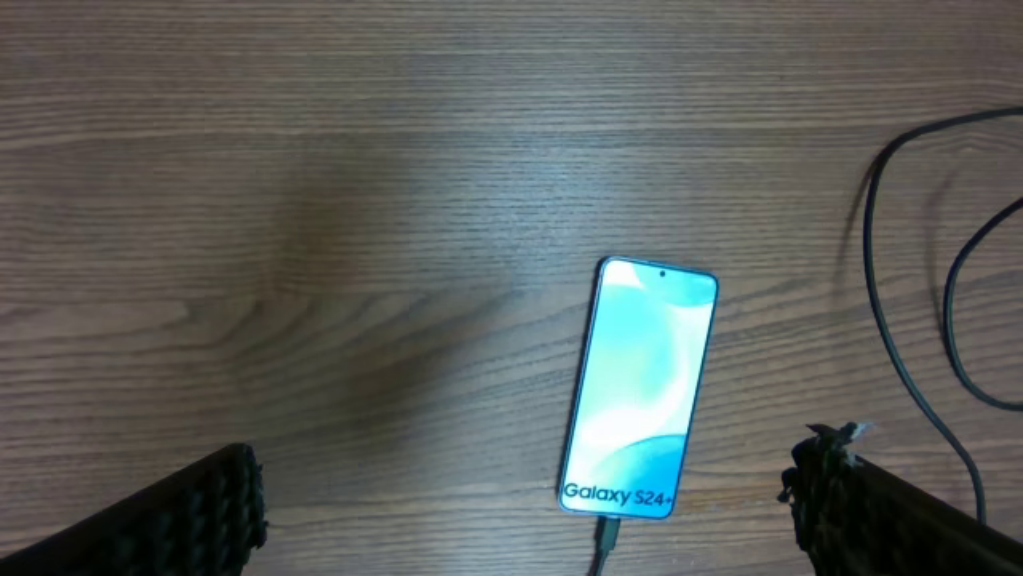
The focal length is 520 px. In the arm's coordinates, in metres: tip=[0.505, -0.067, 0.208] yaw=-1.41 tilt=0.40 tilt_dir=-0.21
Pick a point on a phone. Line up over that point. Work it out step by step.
Phone: pixel (656, 298)
Going straight down, the gripper lands at: (455, 317)
Gap right in the picture ≈ 0.118 m
Gap up in the picture ≈ 0.011 m
Picture right, in the arm's axes = (cos(yaw), sin(yaw)) = (cos(-1.41), sin(-1.41)) = (0.160, -0.987)
Picture up, in the arm's axes = (-sin(yaw), cos(yaw)) = (0.987, 0.160)
Move = gap right × picture right + gap up × picture up = 0.118 × (0.160, -0.987) + 0.011 × (0.987, 0.160) = (0.030, -0.115) m
Goal = tip + move = (0.505, -0.067) + (0.030, -0.115) = (0.535, -0.182) m
Length of the move = √(0.030² + (-0.115)²) = 0.119 m
Lined up already (within 0.02 m)? 0.119 ≥ 0.02, so no
